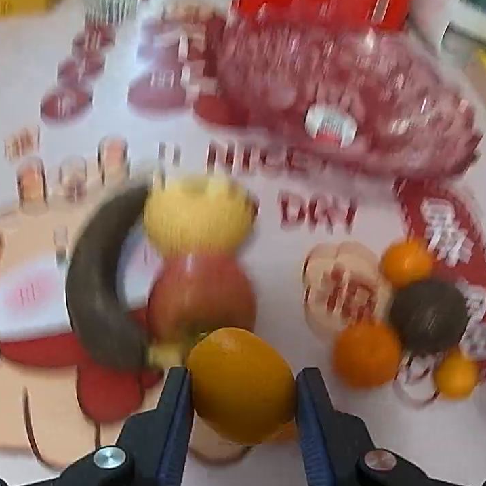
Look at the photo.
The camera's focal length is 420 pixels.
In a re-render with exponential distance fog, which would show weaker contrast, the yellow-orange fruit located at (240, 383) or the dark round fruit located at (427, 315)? the dark round fruit
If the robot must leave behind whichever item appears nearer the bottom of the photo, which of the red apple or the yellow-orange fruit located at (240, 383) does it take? the red apple
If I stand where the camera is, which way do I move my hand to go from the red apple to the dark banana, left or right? left
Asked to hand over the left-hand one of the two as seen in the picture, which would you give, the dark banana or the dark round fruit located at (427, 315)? the dark banana
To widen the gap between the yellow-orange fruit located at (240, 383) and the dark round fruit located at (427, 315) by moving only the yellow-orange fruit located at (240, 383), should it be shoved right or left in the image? left
